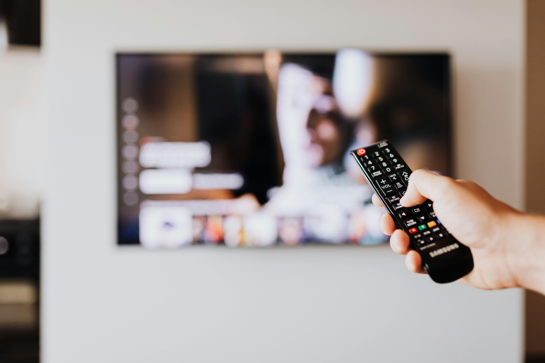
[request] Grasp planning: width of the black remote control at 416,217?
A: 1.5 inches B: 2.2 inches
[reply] A
